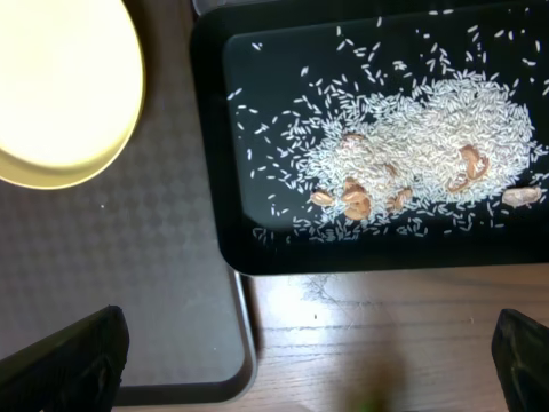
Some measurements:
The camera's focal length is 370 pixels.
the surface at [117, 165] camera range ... 32.1 centimetres
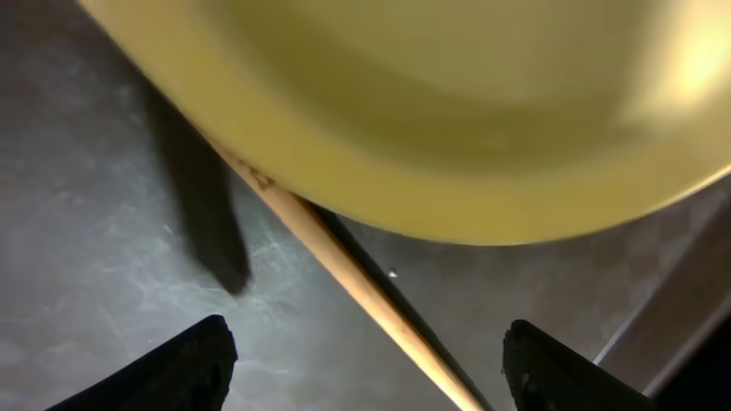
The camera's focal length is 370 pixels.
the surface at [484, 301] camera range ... 12.4 centimetres
